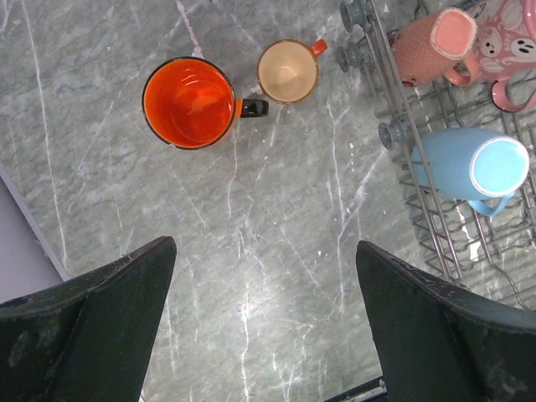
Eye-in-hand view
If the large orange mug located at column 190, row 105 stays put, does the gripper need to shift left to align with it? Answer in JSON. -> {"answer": true}
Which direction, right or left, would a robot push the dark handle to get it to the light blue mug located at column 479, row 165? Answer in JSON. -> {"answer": "right"}
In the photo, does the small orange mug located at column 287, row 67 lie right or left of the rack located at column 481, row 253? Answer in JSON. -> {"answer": "left"}
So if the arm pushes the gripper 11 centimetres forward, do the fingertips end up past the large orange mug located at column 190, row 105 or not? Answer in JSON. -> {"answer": false}
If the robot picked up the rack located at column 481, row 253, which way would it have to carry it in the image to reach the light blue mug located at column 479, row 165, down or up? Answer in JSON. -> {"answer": "up"}
